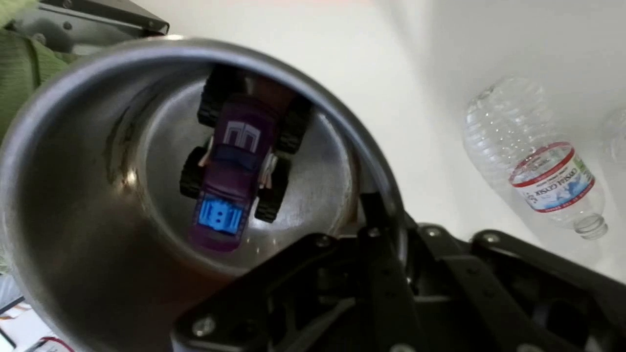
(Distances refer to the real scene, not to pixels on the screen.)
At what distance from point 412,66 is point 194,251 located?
300 mm

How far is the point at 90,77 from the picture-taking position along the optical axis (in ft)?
0.380

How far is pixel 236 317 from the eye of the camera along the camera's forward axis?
0.287 ft

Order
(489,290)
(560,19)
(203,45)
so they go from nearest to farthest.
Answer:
1. (489,290)
2. (203,45)
3. (560,19)

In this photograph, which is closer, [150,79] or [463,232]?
[150,79]

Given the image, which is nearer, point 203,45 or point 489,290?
point 489,290

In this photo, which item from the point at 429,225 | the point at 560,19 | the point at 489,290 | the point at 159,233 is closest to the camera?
the point at 489,290

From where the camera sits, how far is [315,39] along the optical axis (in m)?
0.397

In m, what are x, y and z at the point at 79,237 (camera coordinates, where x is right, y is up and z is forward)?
(-0.105, -0.027, 0.162)

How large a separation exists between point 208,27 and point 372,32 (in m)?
0.188

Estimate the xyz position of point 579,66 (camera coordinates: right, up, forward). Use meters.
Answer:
(0.266, 0.112, 0.359)

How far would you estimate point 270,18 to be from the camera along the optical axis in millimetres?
399

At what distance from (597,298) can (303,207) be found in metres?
0.138

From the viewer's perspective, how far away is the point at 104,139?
0.163 metres

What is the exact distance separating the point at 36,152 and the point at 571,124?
1.462ft

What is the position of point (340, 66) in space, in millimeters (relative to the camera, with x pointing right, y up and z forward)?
(29, 124, 401)

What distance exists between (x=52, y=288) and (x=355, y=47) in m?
0.345

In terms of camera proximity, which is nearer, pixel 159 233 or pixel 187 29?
pixel 159 233

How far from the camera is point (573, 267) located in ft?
0.347

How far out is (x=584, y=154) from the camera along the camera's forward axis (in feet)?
1.246

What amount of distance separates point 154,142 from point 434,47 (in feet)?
1.011

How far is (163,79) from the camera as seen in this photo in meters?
0.156

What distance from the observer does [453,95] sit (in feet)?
1.274
